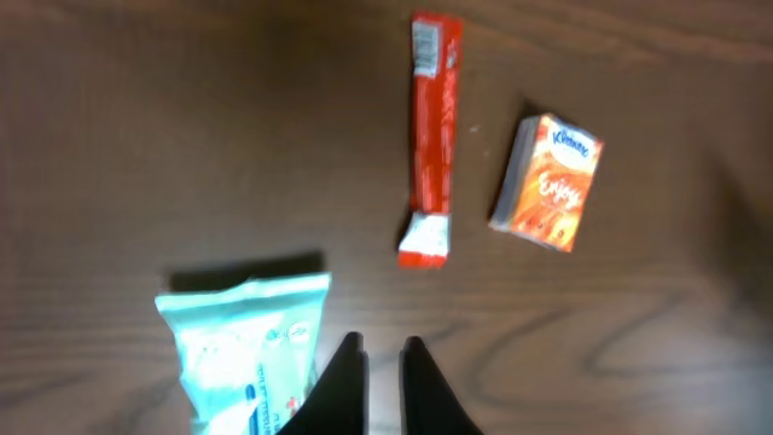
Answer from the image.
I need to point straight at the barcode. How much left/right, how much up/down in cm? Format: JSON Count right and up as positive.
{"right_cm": 2, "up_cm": 7}
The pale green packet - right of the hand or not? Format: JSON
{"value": false}
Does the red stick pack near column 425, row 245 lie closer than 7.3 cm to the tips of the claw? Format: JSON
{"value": false}
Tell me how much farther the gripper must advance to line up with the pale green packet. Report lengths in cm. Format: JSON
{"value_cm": 9}
